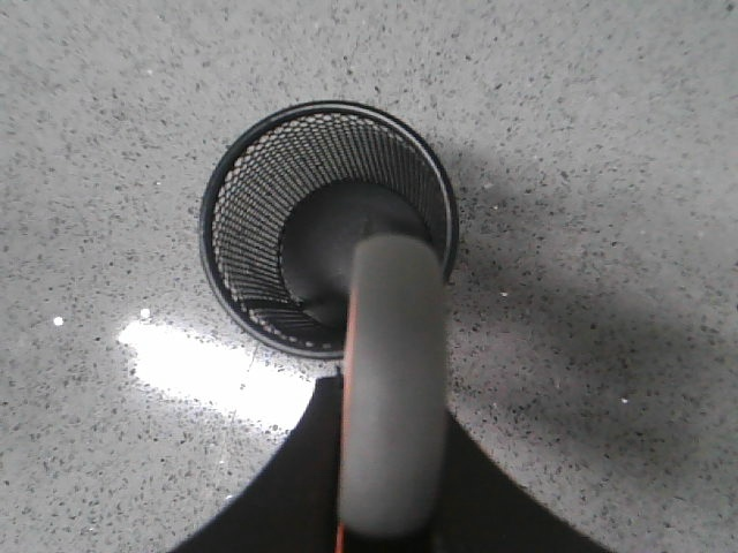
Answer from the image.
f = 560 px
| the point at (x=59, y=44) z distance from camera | 31.7 centimeters |
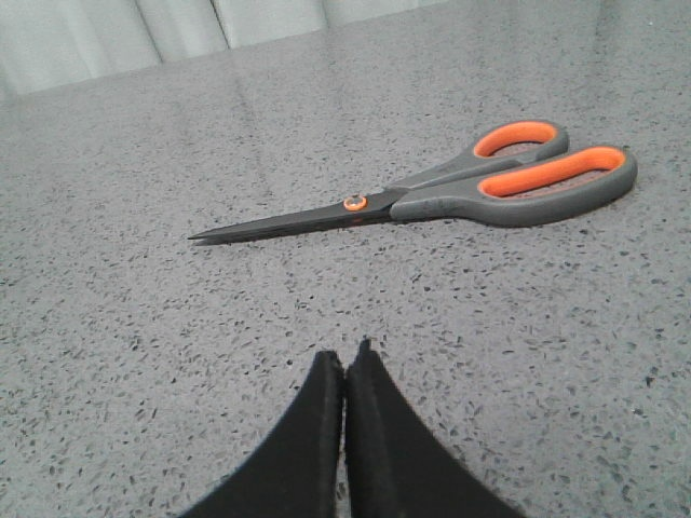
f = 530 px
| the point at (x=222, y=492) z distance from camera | 6.5 centimeters |
